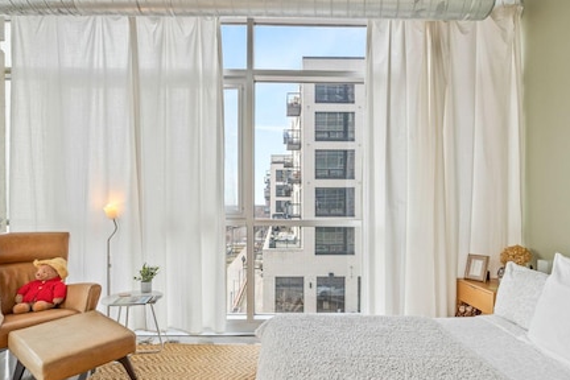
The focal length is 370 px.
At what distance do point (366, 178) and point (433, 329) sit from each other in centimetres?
155

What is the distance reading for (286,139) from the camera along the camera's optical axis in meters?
3.53

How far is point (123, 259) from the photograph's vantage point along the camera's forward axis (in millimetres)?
3202

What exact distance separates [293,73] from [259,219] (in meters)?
1.39

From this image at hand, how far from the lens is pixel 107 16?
125 inches

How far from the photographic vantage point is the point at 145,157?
3.26 m

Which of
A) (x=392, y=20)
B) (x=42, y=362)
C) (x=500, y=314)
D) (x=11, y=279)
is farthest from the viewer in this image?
(x=392, y=20)

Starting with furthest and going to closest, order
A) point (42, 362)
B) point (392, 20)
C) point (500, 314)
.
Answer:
point (392, 20) → point (500, 314) → point (42, 362)

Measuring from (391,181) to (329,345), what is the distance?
1847 mm

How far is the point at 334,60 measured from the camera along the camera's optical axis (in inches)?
139

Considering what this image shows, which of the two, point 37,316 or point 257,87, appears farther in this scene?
point 257,87

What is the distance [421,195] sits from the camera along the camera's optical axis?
123 inches

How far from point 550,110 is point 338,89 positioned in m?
1.68

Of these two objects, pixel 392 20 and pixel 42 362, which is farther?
pixel 392 20

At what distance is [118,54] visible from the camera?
328 cm

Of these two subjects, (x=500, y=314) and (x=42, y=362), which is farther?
(x=500, y=314)

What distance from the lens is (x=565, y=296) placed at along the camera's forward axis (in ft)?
5.90

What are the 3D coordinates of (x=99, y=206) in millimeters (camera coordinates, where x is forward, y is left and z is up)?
(3212, 1604, -148)

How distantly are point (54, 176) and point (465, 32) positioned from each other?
372cm

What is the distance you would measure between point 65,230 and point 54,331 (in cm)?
123

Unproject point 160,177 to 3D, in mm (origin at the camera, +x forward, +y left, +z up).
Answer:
(3265, 1091, 103)

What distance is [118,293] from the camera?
119 inches

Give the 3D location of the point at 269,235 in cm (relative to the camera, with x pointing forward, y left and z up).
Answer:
(352, 14, -44)
